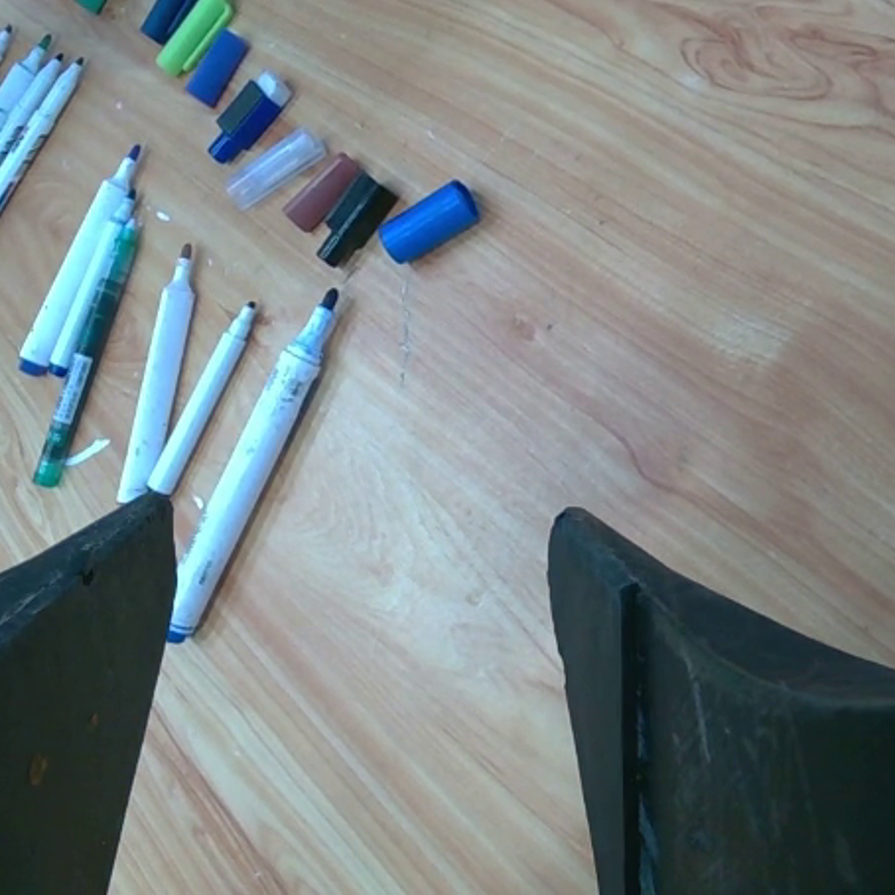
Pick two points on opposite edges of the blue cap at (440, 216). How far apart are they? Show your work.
Real span ≈ 3.3 cm
Edges: (387, 250), (472, 197)
Span in pixels = √((472 − 387)² + (250 − 197)²) = 100 px
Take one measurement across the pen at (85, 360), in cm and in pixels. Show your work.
Real span ≈ 11.9 cm
Edges: (44, 485), (133, 221)
Span in pixels = √((133 − 44)² + (485 − 221)²) = 279 px
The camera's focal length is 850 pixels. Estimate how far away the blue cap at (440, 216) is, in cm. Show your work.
Depth = focal length × real span / span in pixels = 850 × 3.3 / 100 = 28.1 cm
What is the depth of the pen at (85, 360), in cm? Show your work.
Depth = focal length × real span / span in pixels = 850 × 11.9 / 279 = 36.3 cm
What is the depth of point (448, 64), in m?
0.298
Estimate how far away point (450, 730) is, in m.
0.256
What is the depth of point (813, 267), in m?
0.226
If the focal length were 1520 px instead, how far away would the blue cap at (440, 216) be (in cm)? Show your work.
Depth = focal length × real span / span in pixels = 1520 × 3.3 / 100 = 50.2 cm
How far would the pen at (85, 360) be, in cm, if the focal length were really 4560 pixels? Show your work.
Depth = focal length × real span / span in pixels = 4560 × 11.9 / 279 = 194.5 cm
